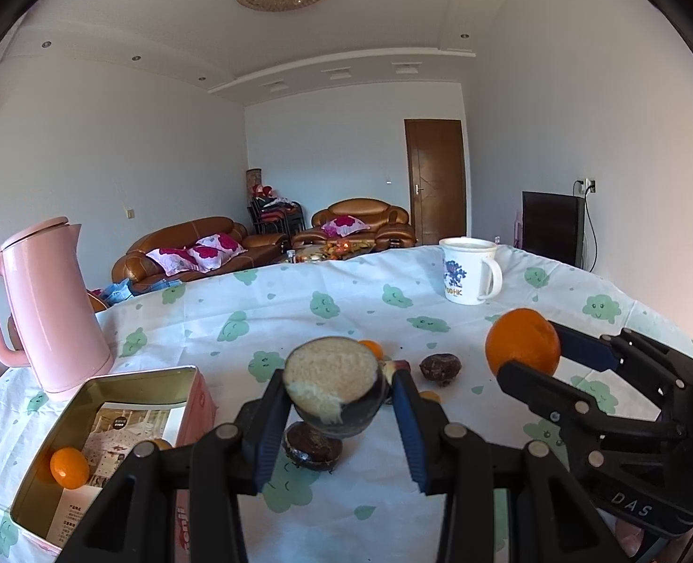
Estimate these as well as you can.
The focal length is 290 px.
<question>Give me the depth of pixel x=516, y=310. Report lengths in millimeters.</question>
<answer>139mm or so.</answer>
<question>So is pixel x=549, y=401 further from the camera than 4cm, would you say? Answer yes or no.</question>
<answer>yes</answer>
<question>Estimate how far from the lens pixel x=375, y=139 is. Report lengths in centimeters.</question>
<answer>It's roughly 401.0cm from the lens.</answer>
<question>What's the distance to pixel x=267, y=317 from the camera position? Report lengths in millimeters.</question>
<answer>It's 421mm away.</answer>
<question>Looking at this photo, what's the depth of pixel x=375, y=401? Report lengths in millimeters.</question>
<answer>Maybe 96mm.</answer>
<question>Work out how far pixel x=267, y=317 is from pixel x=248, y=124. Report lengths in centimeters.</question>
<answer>Roughly 495.2cm.</answer>
